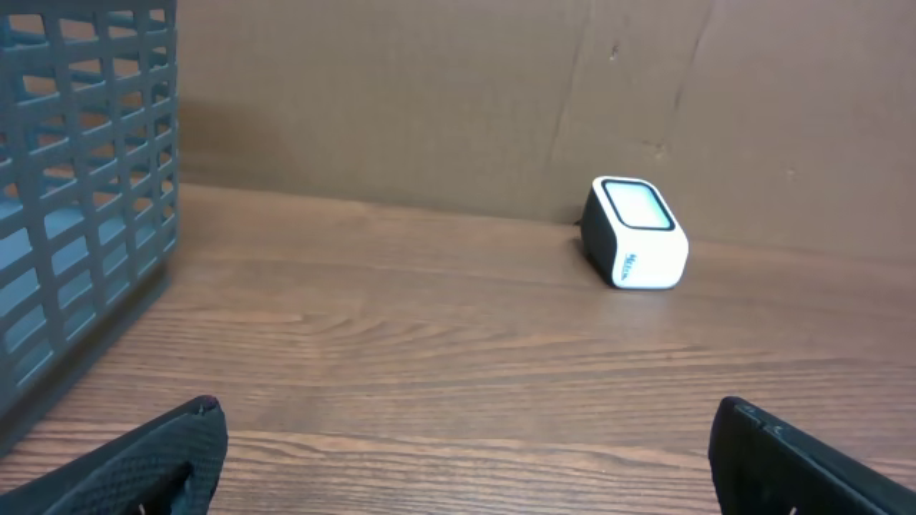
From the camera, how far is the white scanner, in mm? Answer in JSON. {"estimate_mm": 493}
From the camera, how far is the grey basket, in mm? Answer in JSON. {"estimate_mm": 246}
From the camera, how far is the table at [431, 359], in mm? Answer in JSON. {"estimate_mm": 373}
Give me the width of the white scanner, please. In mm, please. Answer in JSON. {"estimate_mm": 119}
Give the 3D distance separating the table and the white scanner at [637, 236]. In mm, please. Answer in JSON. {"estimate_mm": 264}
